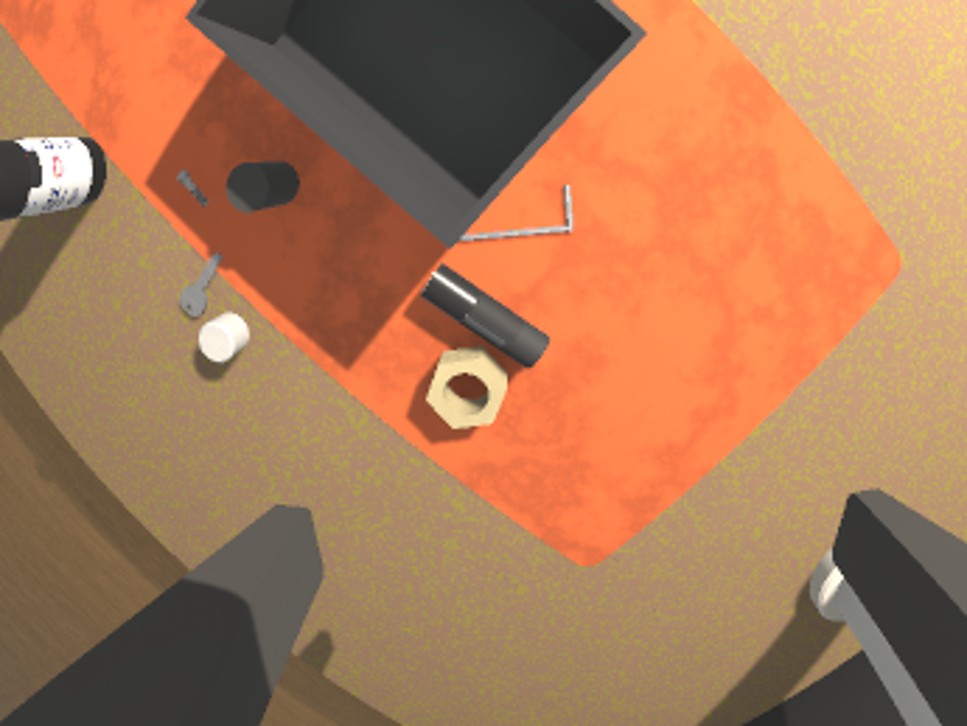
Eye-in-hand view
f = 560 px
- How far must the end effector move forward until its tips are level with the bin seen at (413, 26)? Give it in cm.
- 21.7 cm or so.
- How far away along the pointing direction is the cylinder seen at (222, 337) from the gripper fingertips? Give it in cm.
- 20.0 cm ahead.
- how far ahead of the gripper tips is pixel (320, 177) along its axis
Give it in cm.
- 22.1 cm forward.
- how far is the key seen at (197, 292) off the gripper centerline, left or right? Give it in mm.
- 208 mm to the left, approximately.
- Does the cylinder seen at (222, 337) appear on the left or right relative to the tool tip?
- left
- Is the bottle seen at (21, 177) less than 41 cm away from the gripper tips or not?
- Yes
